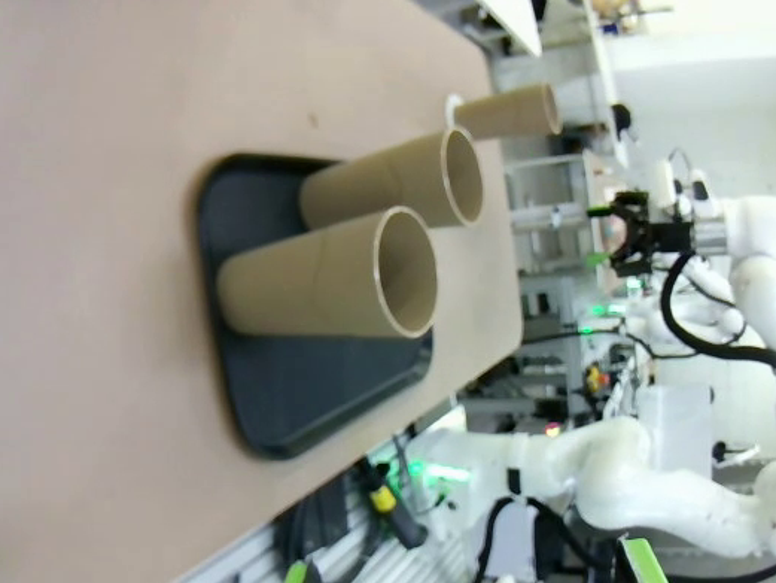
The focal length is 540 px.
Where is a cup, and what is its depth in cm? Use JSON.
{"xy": [355, 278], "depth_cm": 32.4}
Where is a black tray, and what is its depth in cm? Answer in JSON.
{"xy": [295, 386], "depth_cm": 48.5}
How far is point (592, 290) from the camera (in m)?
2.498
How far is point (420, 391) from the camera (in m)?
0.690
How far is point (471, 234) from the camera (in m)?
0.849
